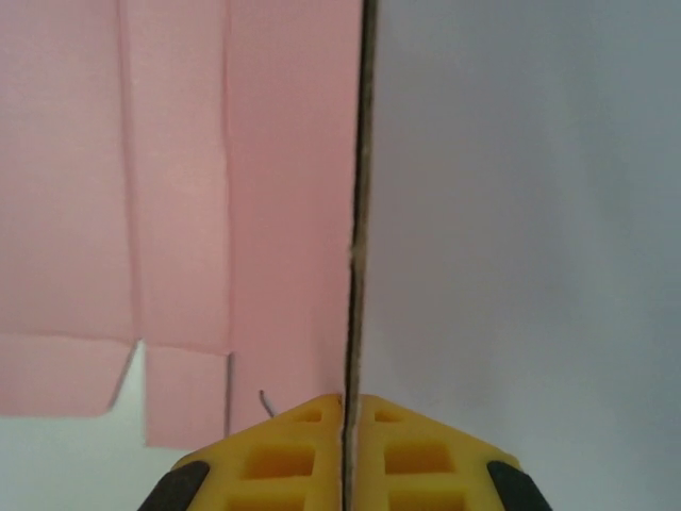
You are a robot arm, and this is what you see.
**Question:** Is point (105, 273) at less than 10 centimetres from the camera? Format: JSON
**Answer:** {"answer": false}

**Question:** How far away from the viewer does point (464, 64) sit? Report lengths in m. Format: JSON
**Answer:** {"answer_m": 0.165}

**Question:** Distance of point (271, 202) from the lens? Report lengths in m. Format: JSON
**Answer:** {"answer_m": 0.180}

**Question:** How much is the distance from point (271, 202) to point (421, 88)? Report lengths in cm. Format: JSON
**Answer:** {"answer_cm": 7.7}

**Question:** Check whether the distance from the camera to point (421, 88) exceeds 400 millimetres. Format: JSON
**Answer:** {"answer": false}

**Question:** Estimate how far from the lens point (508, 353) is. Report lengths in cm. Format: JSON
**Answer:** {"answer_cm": 18.2}

